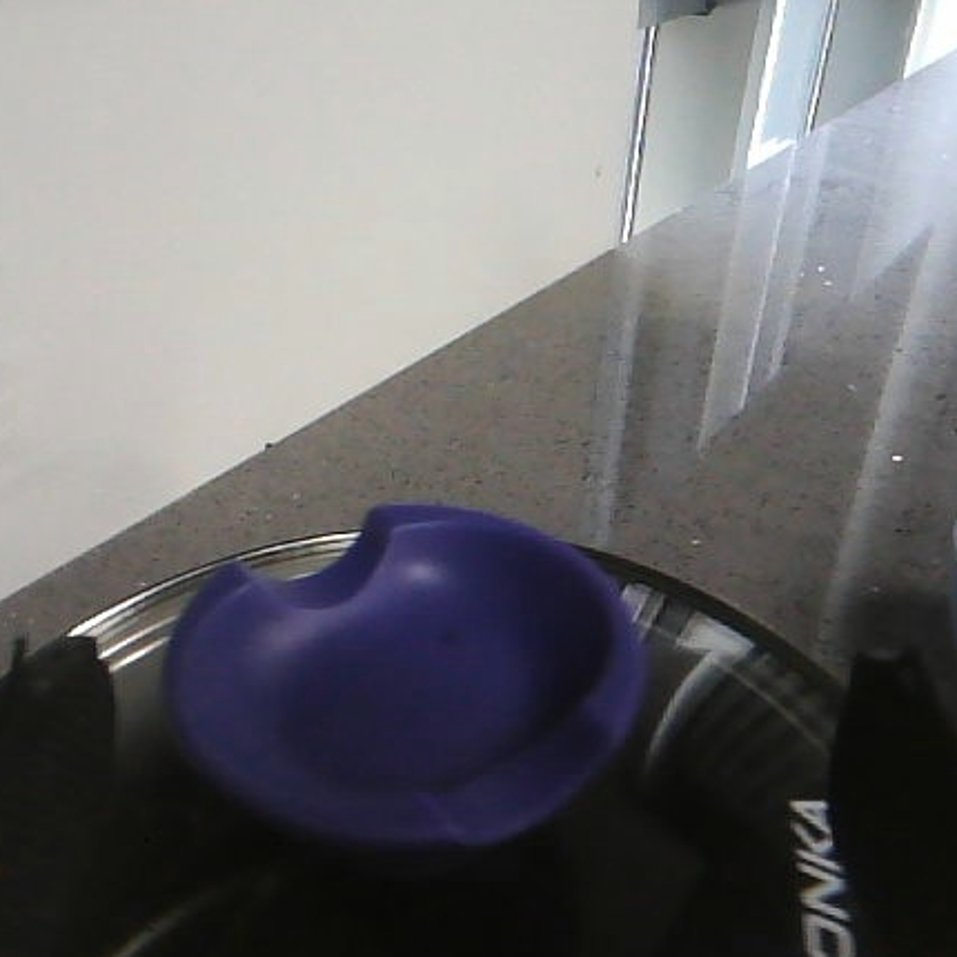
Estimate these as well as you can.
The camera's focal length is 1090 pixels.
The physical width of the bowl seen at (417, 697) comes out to 8.4 cm.
